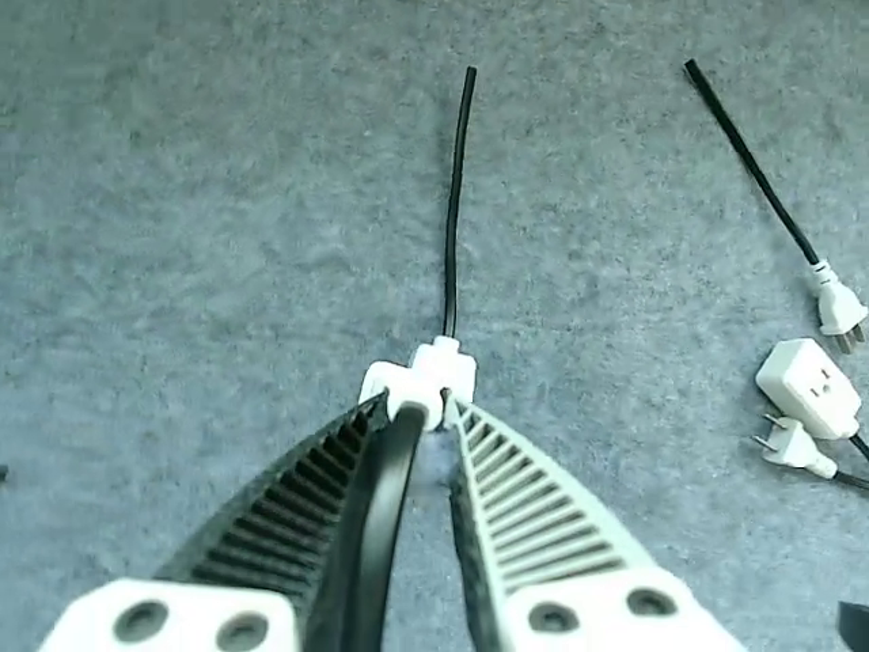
### A card covers exactly one half of the image, right or left. Which half must it be if the white plug at <797, 376> is showing?
left

### From the point of view of a person staring straight into this camera, is the white plug at <797, 376> toward their left or right?
left

### If a spotlight crossed the photo starting at the left edge, would it light the small plug at <843, 313> after or before lighting the centre?
after

